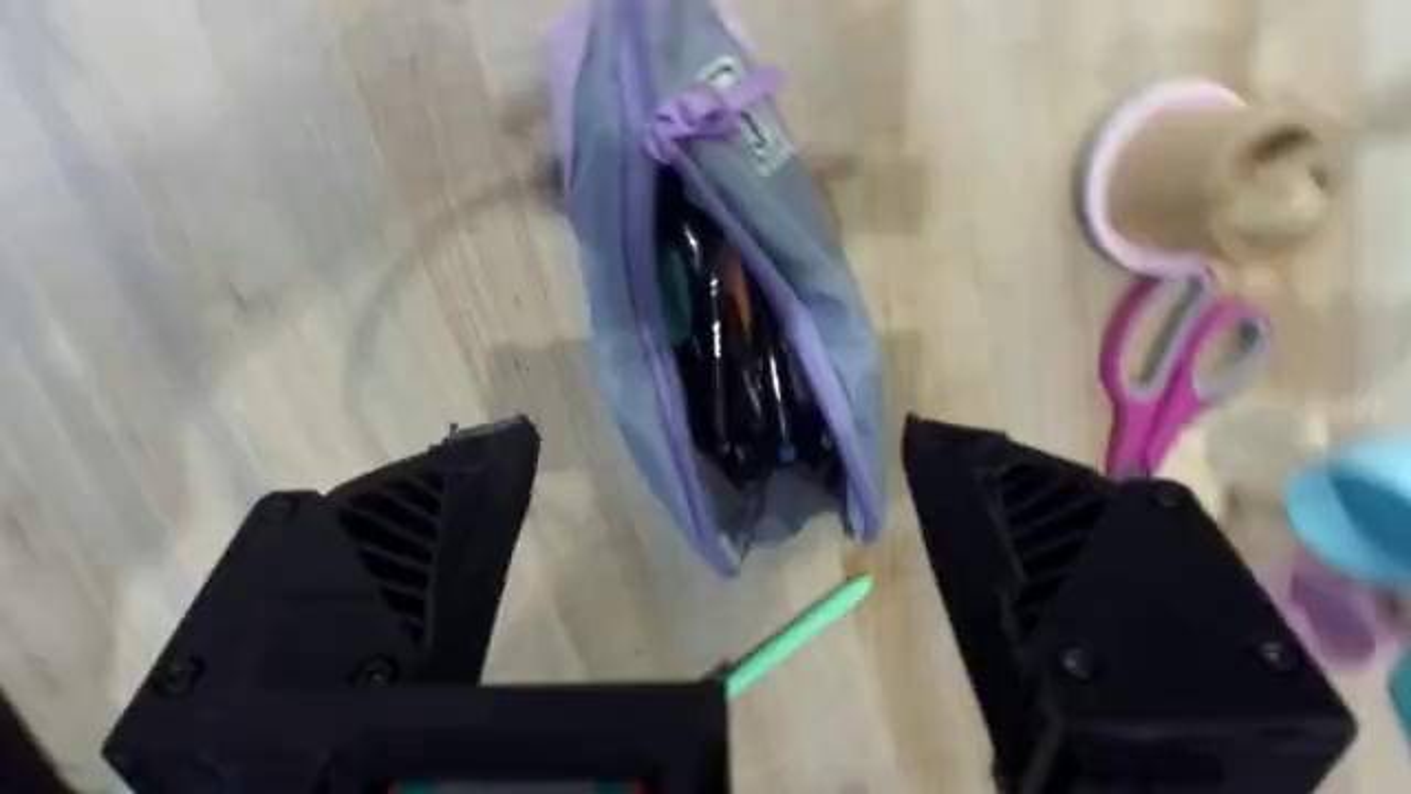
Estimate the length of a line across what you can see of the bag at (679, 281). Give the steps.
Actual size ≈ 8.4 cm
Opposite edges: (590, 304), (838, 243)
Size in the image = √((838 − 590)² + (304 − 243)²) = 255 px
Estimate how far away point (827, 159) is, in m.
0.34
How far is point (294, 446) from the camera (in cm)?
34.5
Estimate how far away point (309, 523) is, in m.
0.14
